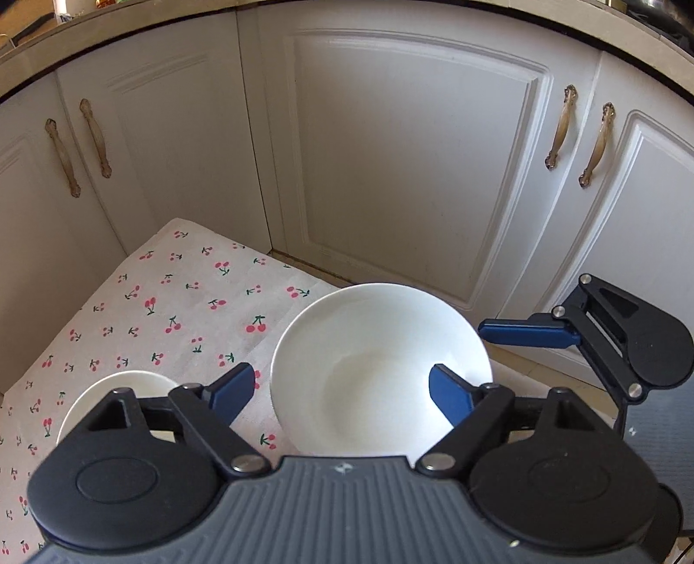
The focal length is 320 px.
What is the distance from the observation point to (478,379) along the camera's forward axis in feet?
0.46

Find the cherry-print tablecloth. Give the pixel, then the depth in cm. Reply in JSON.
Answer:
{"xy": [174, 313], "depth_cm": 23.9}

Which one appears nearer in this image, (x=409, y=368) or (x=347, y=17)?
(x=409, y=368)

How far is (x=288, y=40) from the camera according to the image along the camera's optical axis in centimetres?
45.3

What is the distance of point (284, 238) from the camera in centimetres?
88.4

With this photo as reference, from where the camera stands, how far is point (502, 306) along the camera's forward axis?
0.63 metres

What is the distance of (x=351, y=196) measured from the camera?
661 millimetres

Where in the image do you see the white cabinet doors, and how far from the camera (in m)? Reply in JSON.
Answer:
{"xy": [412, 174], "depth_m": 0.549}

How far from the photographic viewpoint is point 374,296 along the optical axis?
0.18 meters

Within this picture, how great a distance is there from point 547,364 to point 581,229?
0.38 meters

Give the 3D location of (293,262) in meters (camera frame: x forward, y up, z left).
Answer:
(0.927, 0.085, 0.146)

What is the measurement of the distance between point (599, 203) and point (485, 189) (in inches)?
7.90

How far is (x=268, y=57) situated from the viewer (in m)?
0.50

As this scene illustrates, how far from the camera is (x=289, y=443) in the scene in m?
0.18

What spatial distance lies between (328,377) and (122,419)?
10.5 centimetres

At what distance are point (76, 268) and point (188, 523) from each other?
56.5 cm

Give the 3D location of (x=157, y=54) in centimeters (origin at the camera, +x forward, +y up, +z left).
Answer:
(35.8, 39.2, 30.8)

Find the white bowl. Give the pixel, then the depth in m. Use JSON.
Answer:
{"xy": [382, 369], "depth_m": 0.173}

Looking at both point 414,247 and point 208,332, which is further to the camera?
point 414,247

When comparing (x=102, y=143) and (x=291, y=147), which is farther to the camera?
(x=291, y=147)
